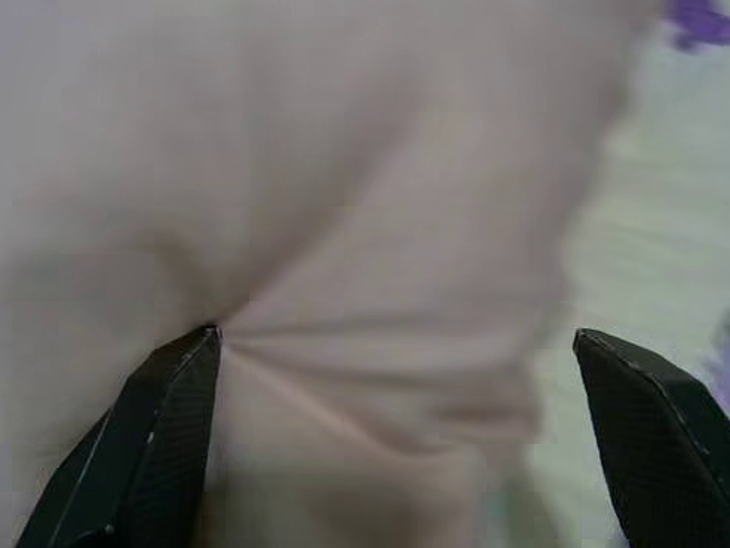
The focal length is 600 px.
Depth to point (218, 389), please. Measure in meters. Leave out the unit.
0.103

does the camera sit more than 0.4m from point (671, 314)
no

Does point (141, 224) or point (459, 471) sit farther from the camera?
point (459, 471)

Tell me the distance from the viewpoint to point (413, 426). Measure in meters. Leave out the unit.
0.121

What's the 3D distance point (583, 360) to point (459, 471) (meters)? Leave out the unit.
0.034

